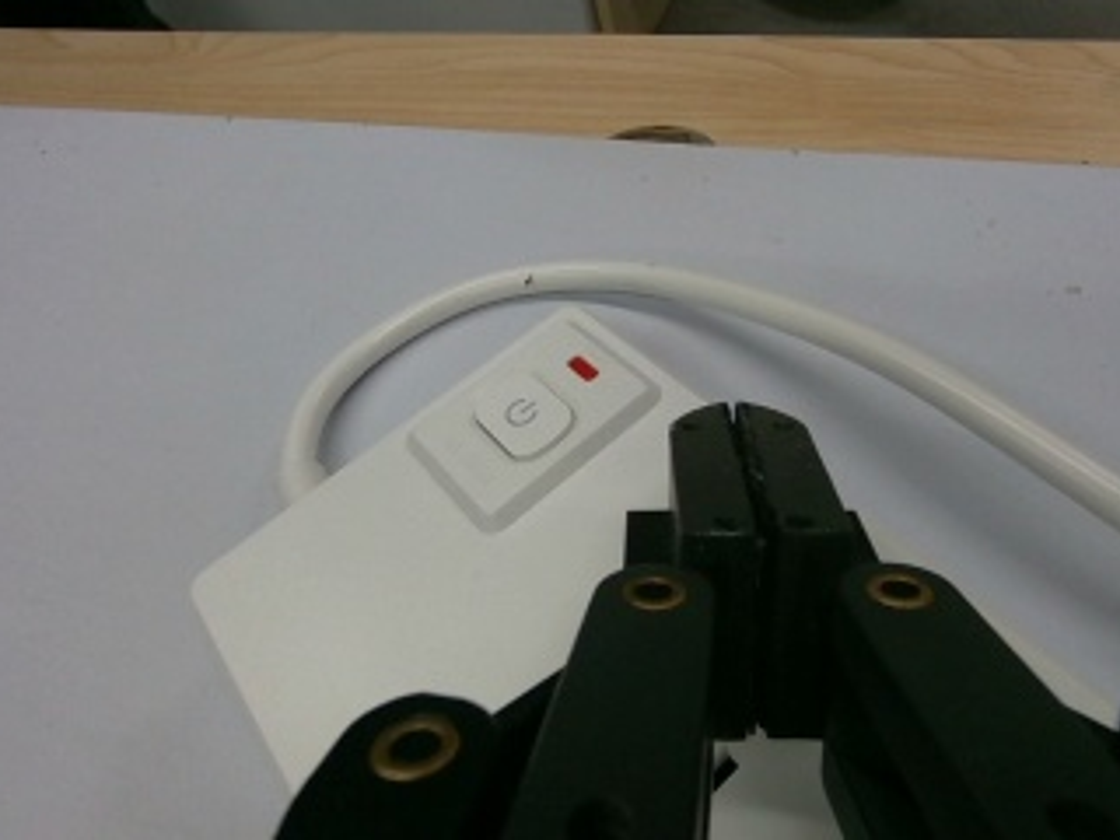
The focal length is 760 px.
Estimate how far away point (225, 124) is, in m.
0.266
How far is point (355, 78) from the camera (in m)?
0.317
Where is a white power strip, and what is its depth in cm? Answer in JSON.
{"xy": [414, 586], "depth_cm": 11.8}
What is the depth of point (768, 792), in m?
0.075
